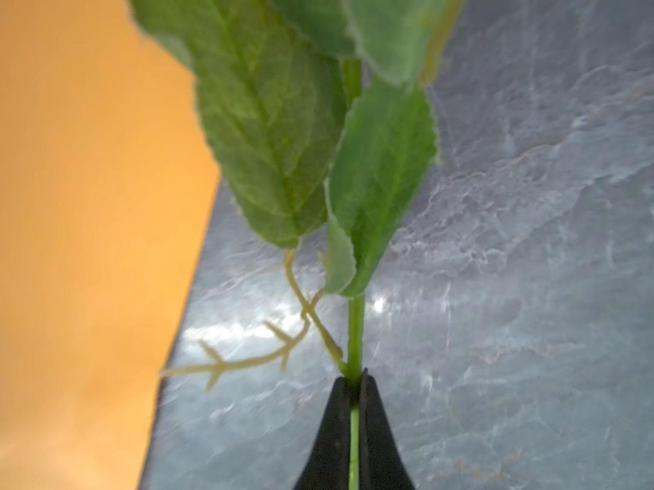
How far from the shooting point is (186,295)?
10.8 cm

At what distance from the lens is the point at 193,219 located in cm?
9.6

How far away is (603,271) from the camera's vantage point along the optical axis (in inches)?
3.84

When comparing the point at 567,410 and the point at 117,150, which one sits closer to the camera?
the point at 117,150

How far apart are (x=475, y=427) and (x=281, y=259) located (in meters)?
0.125

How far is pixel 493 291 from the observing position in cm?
10.3

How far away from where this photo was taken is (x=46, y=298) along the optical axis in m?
0.110

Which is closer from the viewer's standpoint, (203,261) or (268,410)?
(203,261)

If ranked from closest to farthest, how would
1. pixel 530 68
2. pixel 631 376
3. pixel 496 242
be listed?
pixel 530 68, pixel 496 242, pixel 631 376

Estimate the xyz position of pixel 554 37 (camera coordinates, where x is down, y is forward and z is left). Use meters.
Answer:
(-0.055, 0.070, -0.064)

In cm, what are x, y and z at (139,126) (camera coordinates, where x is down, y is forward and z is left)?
(-3.3, 8.5, 5.4)

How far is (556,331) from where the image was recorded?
0.109 meters

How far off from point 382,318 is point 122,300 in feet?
0.322

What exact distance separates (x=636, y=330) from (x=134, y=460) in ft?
0.784

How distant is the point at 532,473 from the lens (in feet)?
0.479

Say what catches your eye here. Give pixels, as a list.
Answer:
- loose flower (379,190)

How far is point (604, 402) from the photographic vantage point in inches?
4.89

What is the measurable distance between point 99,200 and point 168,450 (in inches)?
4.64
